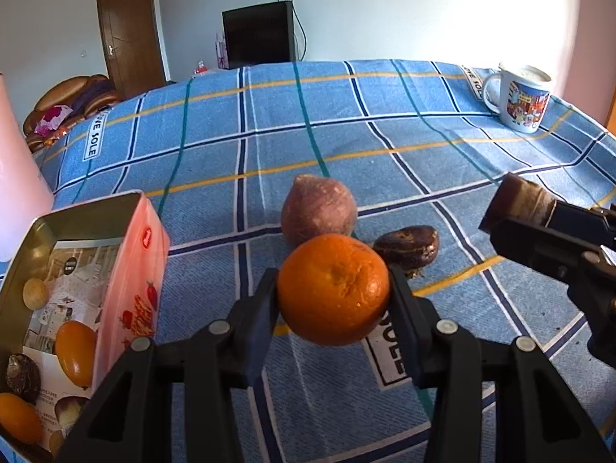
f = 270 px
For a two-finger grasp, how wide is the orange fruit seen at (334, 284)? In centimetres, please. 4.2 centimetres
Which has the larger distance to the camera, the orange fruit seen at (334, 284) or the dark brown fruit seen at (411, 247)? the dark brown fruit
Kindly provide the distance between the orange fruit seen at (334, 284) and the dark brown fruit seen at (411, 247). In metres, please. 0.072 metres
